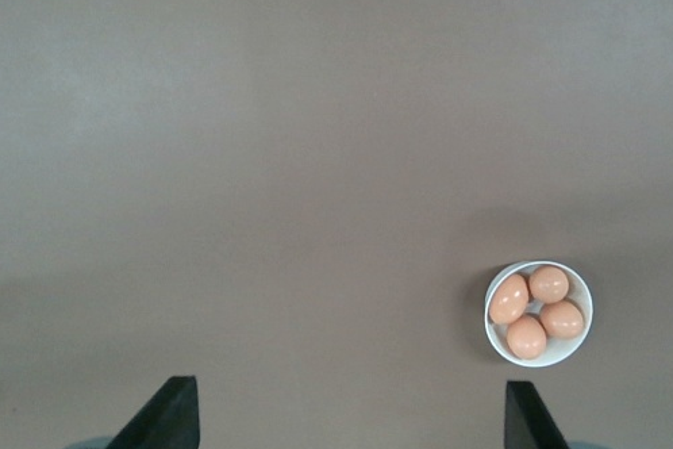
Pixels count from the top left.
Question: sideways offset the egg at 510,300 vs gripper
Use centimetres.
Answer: 14.1 to the right

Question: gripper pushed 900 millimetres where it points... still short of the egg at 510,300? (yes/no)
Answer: no

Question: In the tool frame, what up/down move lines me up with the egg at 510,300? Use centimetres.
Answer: 9.2 down

